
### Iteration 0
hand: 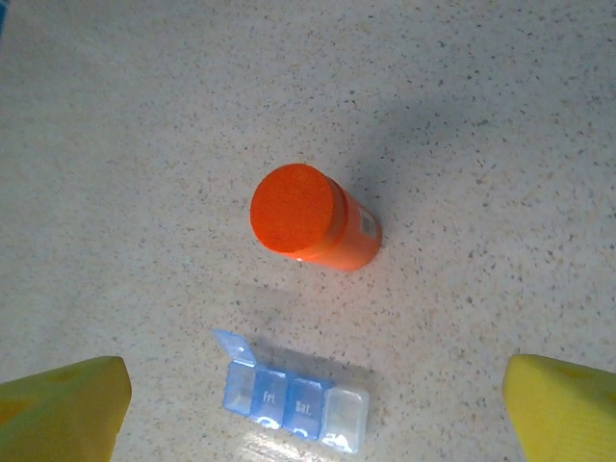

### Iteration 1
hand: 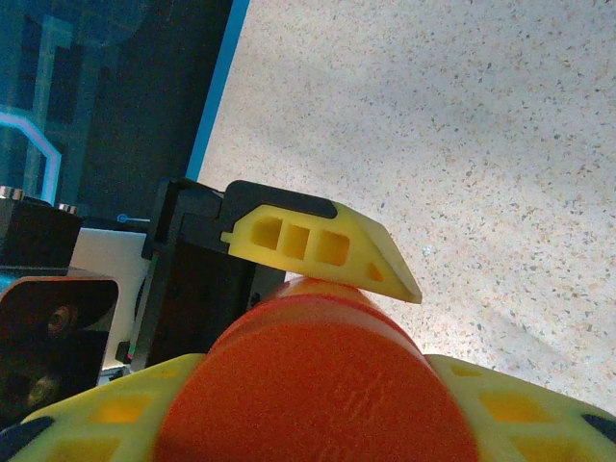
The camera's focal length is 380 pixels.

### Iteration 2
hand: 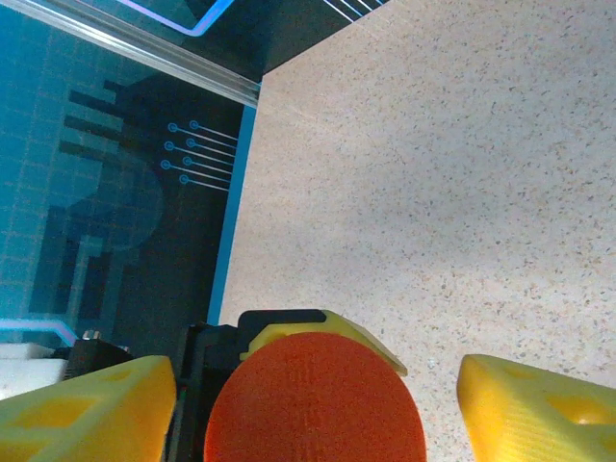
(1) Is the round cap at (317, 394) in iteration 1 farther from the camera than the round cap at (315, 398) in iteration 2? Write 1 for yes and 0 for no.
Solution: 0

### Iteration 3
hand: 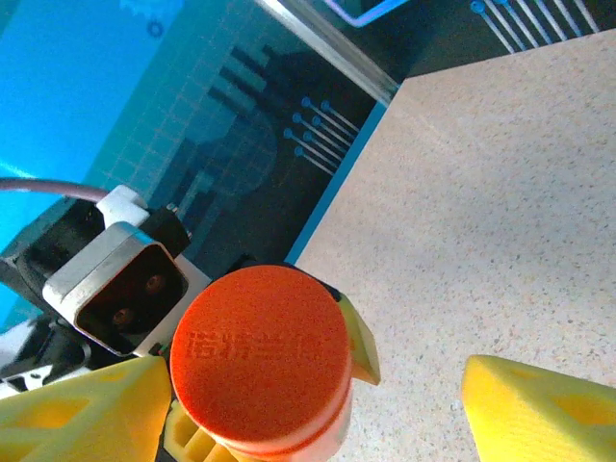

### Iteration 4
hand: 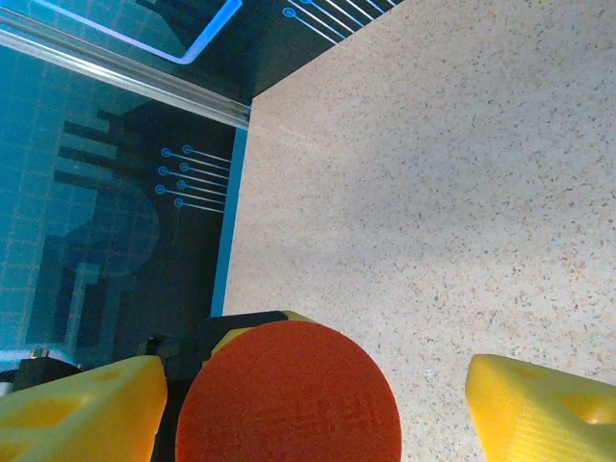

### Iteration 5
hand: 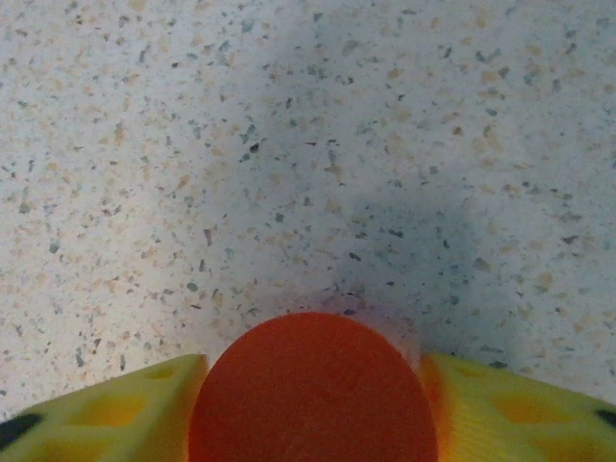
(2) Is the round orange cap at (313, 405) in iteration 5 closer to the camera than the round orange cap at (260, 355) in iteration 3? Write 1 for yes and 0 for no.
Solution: 1
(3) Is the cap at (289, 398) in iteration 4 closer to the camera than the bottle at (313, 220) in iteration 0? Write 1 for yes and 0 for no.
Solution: 1
